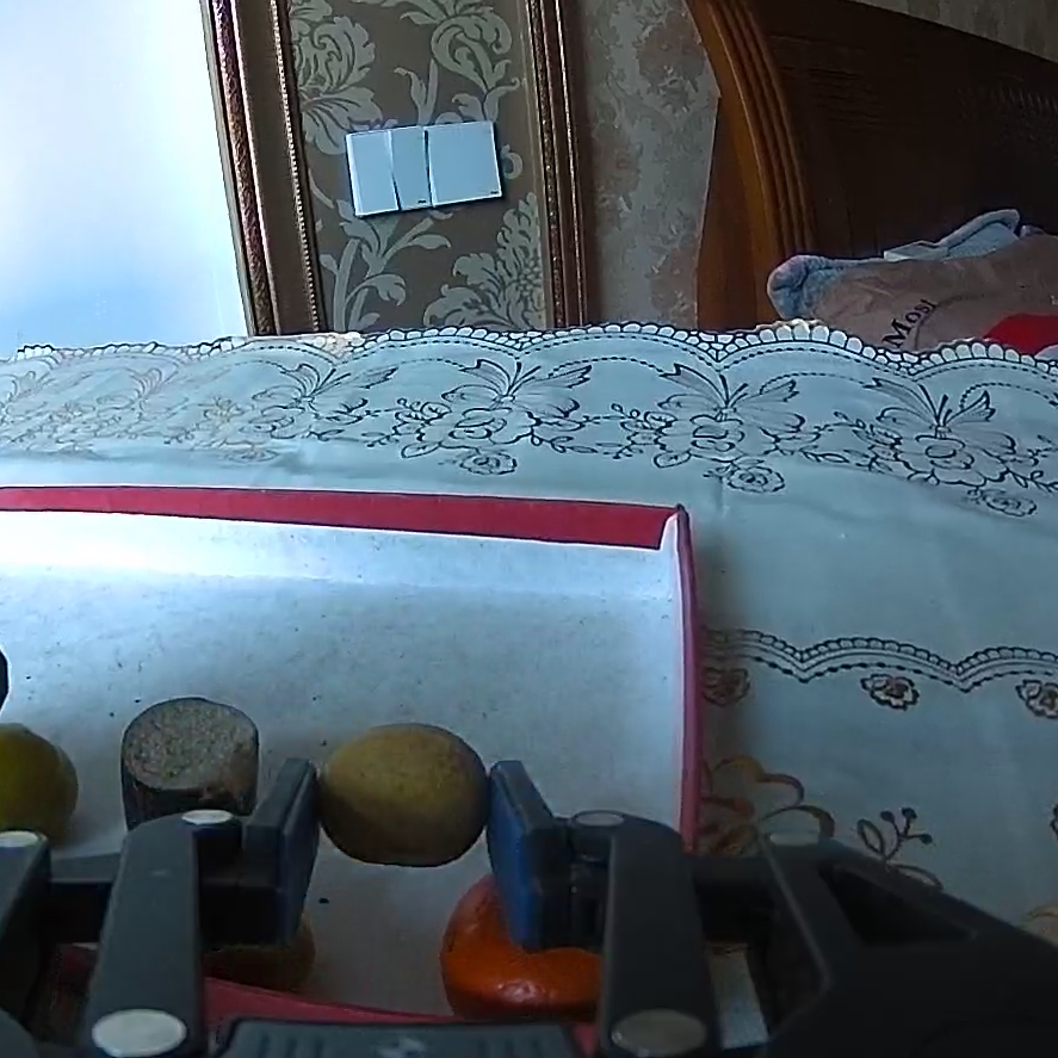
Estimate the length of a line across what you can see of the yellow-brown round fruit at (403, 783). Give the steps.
Real size ≈ 2.2 cm
Endpoints: (403, 724), (403, 864)
Size in pixels = 864 - 724 = 140 px
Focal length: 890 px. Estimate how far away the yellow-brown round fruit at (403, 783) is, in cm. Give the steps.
Depth = focal length × real size / size in pixels = 890 × 2.2 / 140 = 14.0 cm
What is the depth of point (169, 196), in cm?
82.7
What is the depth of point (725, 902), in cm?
8.2
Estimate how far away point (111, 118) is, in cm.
77.5
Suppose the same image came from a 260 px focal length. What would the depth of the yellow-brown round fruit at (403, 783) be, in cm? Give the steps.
Depth = focal length × real size / size in pixels = 260 × 2.2 / 140 = 4.1 cm
